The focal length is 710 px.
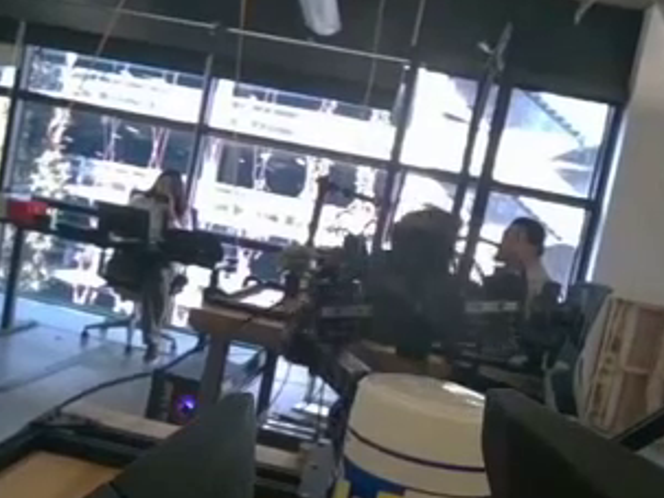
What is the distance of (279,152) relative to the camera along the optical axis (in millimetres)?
4780

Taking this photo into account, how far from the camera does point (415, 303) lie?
61.5 centimetres

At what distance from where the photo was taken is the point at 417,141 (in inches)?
184.14

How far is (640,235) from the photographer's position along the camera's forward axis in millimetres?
4573

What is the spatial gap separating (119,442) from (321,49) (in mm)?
4253

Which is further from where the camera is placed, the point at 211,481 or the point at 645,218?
the point at 645,218

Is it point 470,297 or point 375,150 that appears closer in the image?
point 470,297

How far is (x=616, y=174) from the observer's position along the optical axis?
455.5 centimetres

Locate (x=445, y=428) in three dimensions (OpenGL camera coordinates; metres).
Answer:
(0.070, -0.110, -0.432)

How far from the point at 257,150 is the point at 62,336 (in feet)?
6.381

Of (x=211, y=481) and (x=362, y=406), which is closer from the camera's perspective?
(x=211, y=481)

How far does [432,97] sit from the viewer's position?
4.669m

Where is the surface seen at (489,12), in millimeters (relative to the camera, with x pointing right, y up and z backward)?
(1012, 1518, -4664)

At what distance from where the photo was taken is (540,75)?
15.234 feet

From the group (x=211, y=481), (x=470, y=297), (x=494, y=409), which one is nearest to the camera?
(x=211, y=481)

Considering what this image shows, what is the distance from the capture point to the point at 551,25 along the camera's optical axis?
463.6 cm

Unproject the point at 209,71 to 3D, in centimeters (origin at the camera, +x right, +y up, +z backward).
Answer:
(-83.4, 119.8, -485.3)

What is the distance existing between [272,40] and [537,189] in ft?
6.589

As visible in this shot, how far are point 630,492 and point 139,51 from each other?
17.070 ft

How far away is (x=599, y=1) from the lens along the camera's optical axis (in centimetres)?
453.7

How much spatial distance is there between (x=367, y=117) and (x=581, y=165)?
4.654ft

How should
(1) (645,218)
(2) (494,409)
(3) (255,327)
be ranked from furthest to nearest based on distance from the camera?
(1) (645,218)
(3) (255,327)
(2) (494,409)

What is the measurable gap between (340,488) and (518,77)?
4.529 m
